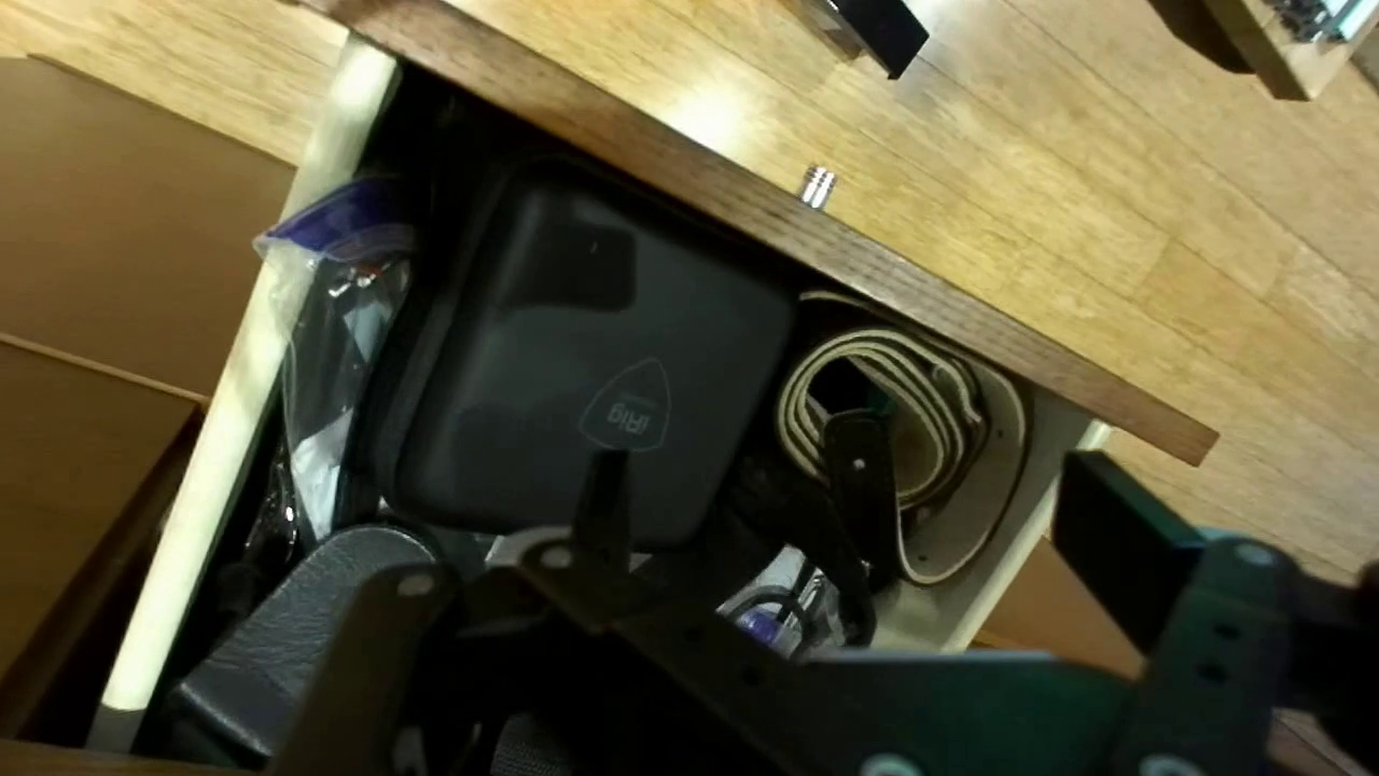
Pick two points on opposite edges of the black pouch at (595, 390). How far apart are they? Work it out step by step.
True size ~ 12.1 cm
Endpoints: (398, 312), (737, 447)
Apparent size = sqrt((737 - 398)**2 + (447 - 312)**2) = 365 px
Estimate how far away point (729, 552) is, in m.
0.294
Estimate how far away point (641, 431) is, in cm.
25.8
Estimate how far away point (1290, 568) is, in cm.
11.3
